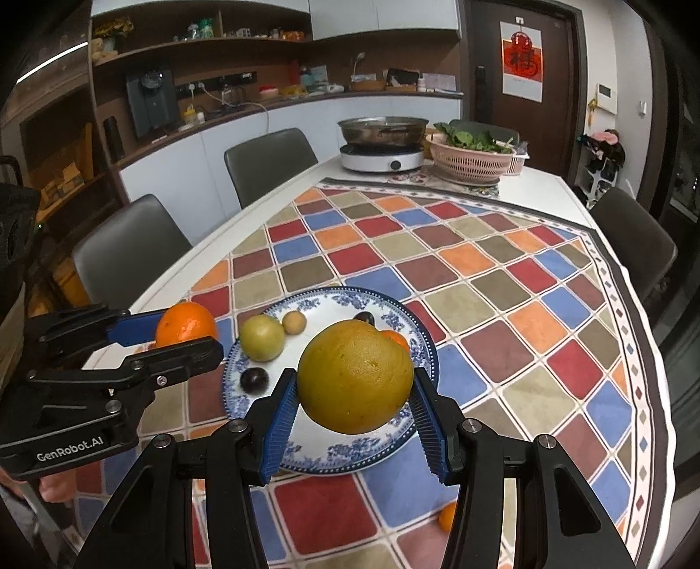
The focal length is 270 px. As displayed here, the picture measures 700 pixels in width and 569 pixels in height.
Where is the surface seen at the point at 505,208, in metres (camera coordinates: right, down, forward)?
(0.336, -0.207, 0.508)

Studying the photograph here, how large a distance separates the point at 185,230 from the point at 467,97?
1.98 meters

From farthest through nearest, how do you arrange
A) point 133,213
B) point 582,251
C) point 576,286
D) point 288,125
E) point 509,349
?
point 288,125, point 133,213, point 582,251, point 576,286, point 509,349

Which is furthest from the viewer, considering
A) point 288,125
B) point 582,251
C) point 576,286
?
point 288,125

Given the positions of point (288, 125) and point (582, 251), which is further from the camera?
point (288, 125)

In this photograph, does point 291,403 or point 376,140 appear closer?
point 291,403

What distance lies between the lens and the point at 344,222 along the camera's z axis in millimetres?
488

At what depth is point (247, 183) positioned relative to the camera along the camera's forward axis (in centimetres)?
75.7

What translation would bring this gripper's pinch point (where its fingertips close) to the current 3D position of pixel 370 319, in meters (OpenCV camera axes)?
(0.016, -0.018, 0.155)

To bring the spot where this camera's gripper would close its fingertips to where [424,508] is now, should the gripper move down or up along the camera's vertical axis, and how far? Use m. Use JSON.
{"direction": "down", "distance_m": 0.127}

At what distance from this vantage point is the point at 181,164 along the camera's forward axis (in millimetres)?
787

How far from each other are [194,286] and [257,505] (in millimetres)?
350

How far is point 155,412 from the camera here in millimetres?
232

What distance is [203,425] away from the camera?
224 mm

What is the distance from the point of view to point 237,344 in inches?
11.15

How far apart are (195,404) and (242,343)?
0.298 feet

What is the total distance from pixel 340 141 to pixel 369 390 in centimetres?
206.1

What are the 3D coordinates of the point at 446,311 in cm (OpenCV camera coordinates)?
(11.0, 1.2, 30.9)

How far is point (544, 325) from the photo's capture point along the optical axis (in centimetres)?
27.7

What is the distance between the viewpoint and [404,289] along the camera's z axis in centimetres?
34.3

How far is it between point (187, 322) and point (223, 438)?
79 mm

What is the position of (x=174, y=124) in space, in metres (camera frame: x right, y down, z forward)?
(-0.912, -0.899, 0.921)

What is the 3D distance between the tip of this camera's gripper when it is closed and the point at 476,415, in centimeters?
15.7

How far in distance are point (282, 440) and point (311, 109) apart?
1813 mm

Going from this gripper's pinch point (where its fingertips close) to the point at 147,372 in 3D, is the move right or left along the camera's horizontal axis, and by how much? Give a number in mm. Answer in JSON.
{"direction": "left", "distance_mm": 87}

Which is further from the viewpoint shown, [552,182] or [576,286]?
[552,182]

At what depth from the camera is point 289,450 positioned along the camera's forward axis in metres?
0.20
